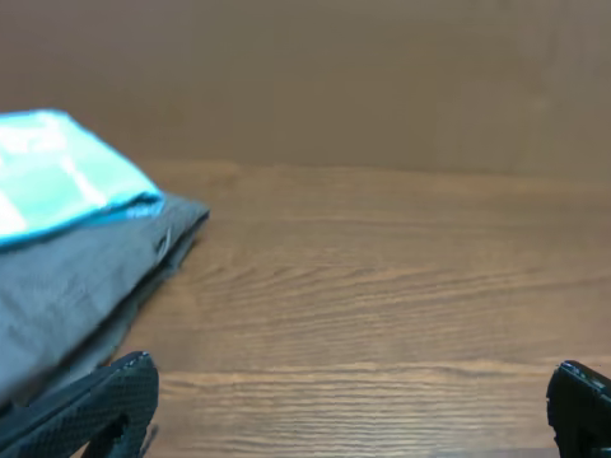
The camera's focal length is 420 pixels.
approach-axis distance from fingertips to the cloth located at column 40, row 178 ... 22.9 cm
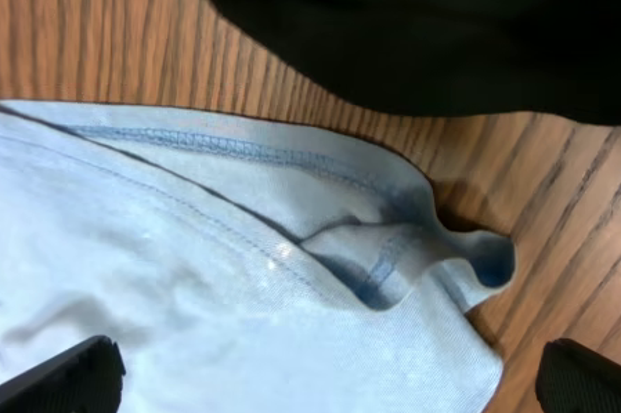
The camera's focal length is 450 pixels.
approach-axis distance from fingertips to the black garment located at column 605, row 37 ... 4.1 cm
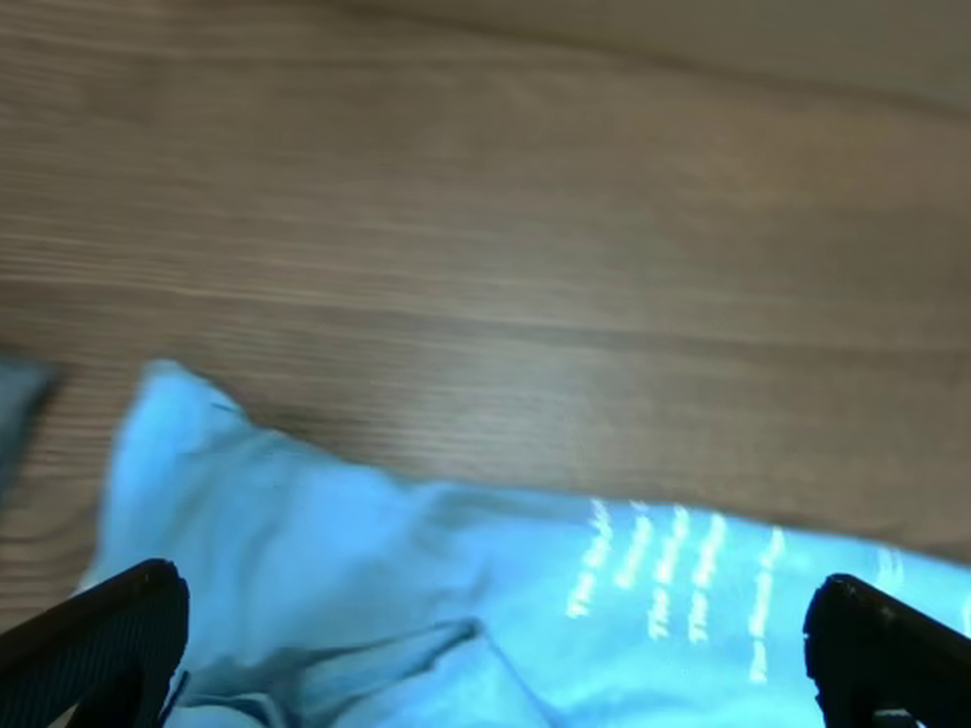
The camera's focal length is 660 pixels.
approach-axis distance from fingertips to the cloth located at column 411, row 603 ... 14.3 cm
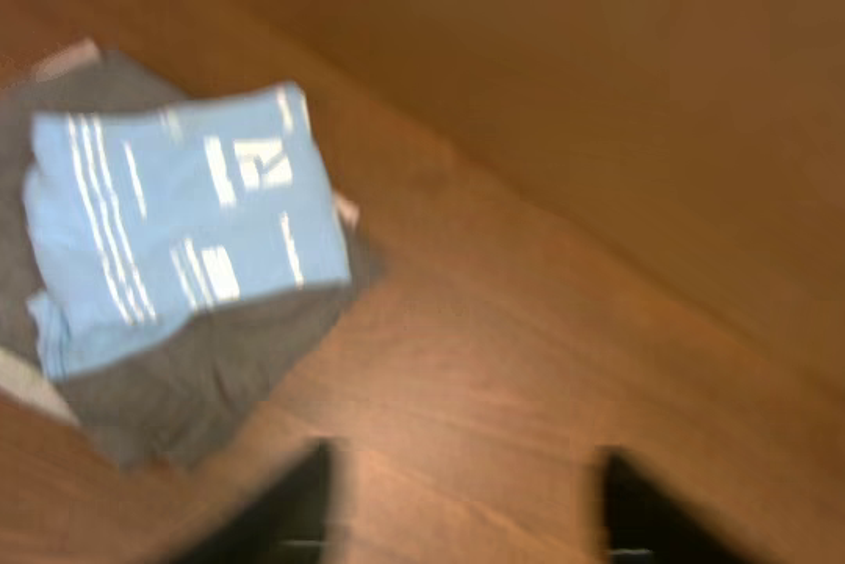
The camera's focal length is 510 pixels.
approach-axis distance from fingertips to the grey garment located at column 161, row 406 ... 23.6 cm
